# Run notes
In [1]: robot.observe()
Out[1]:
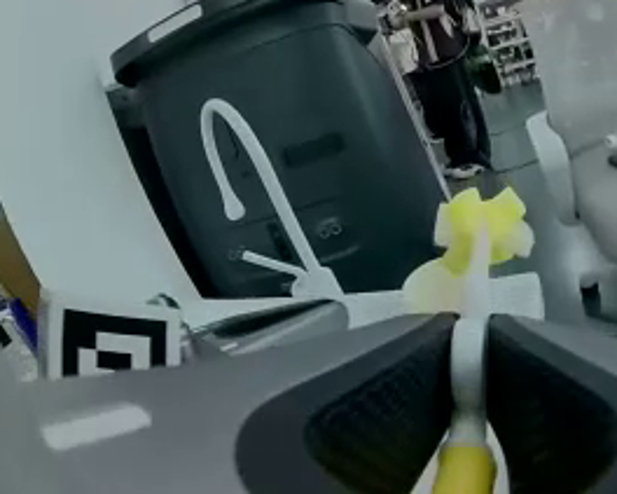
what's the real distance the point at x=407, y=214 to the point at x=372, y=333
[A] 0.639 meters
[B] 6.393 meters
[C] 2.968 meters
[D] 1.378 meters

[A] 0.639 meters

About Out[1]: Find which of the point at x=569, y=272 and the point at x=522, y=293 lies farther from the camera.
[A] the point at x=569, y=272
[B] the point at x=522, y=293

[A] the point at x=569, y=272

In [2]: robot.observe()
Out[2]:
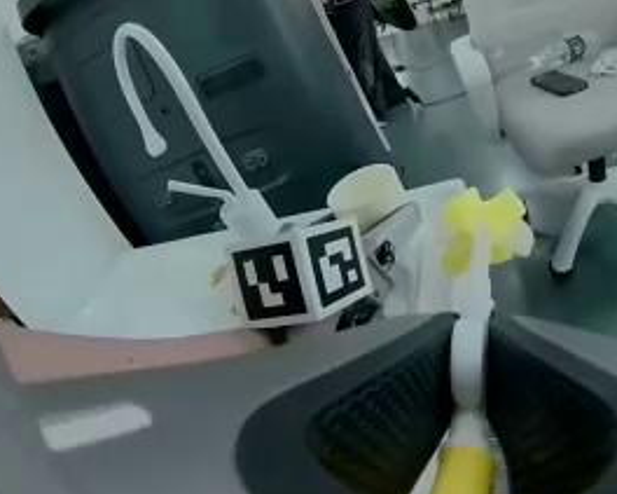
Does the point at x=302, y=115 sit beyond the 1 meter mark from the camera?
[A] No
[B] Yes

[A] No

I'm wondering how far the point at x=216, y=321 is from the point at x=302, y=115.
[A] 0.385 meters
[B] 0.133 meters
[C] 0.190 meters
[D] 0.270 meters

[A] 0.385 meters

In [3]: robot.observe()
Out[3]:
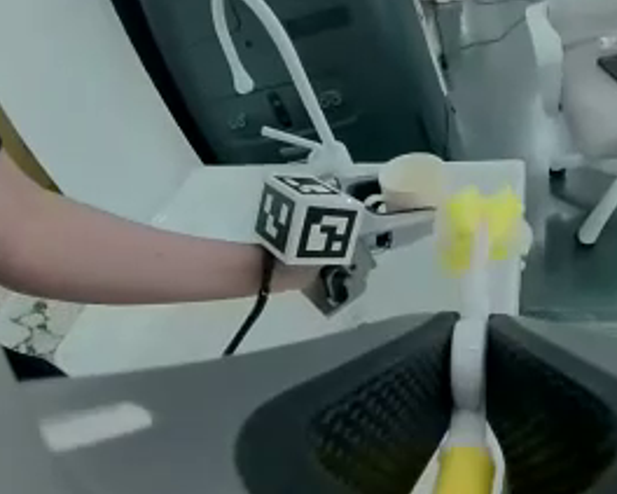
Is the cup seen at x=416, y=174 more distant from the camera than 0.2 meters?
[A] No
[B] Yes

[B] Yes

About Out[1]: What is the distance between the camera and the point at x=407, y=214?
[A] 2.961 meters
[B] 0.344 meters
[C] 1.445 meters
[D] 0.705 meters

[D] 0.705 meters

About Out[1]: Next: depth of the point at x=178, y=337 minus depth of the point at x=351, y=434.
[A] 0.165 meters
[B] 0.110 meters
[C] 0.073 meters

[B] 0.110 meters

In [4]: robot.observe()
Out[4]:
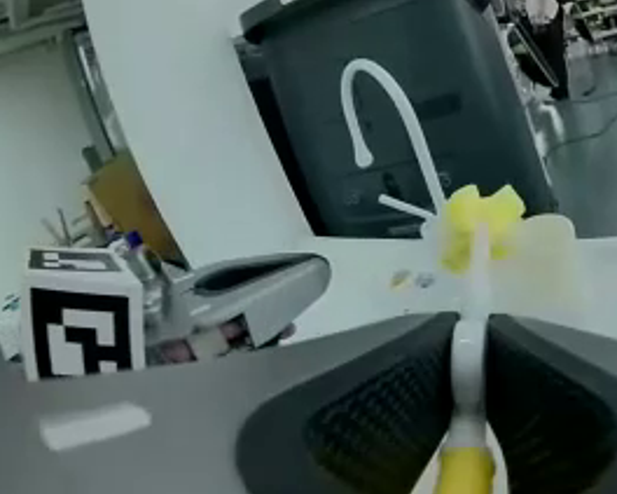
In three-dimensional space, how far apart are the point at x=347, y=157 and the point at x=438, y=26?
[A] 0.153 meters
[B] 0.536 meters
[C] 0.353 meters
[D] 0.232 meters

[C] 0.353 meters

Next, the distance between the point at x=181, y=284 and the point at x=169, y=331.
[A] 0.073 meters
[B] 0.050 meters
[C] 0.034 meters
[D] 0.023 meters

[A] 0.073 meters

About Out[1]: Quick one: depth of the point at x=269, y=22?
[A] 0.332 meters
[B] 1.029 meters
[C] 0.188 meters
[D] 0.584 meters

[D] 0.584 meters

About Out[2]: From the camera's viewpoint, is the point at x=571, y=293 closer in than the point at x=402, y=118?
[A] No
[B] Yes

[B] Yes

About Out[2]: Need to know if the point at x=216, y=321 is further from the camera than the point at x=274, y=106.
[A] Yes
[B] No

[B] No

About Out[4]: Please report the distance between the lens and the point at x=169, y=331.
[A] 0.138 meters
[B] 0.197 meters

[B] 0.197 meters

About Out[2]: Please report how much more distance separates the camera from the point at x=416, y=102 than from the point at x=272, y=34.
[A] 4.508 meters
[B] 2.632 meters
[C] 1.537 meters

[C] 1.537 meters

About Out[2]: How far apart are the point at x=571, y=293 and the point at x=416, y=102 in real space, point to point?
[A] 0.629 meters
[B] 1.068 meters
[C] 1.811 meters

[C] 1.811 meters

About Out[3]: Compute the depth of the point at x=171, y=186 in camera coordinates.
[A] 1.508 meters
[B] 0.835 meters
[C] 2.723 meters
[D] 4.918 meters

[B] 0.835 meters

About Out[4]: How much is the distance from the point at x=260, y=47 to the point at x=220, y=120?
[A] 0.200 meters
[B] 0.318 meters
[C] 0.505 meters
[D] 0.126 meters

[A] 0.200 meters

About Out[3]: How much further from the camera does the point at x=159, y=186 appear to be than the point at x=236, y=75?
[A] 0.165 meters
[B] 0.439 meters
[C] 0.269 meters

[C] 0.269 meters

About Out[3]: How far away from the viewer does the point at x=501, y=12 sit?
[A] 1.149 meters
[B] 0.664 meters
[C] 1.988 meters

[C] 1.988 meters

